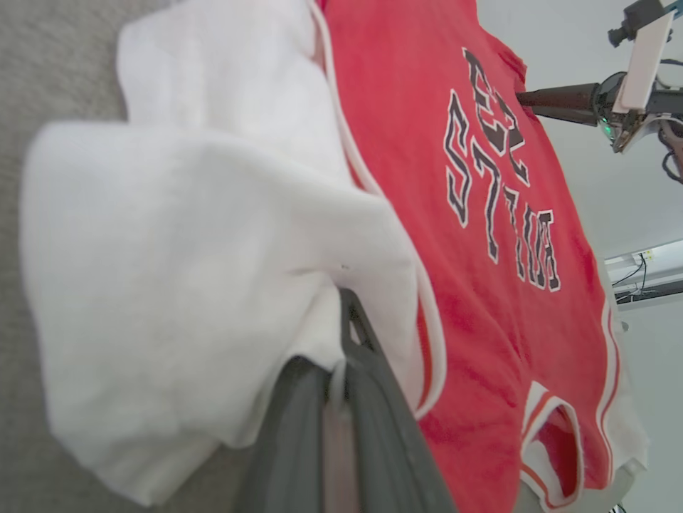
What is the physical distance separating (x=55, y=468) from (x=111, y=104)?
0.263 ft

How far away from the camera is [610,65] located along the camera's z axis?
1.863 ft

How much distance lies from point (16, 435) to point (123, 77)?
8.0 cm

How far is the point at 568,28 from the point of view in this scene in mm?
511

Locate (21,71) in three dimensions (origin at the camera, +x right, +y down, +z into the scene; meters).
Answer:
(-0.070, -0.040, 0.071)

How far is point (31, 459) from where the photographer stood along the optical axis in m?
0.063

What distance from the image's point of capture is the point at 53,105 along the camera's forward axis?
0.074 metres

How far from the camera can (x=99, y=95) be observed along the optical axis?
8.0 cm

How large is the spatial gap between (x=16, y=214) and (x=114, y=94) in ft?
0.120

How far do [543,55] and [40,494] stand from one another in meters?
0.730

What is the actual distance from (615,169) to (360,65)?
1.049 meters

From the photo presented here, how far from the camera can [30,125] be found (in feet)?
0.231

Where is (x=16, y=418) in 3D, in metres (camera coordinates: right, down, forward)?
(-0.061, 0.031, 0.063)

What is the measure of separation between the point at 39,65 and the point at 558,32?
0.668m

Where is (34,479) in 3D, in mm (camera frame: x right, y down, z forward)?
(-58, 42, 63)

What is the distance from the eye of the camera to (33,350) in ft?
0.216

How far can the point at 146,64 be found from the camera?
0.079 metres

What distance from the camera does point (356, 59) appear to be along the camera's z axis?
14.9 centimetres
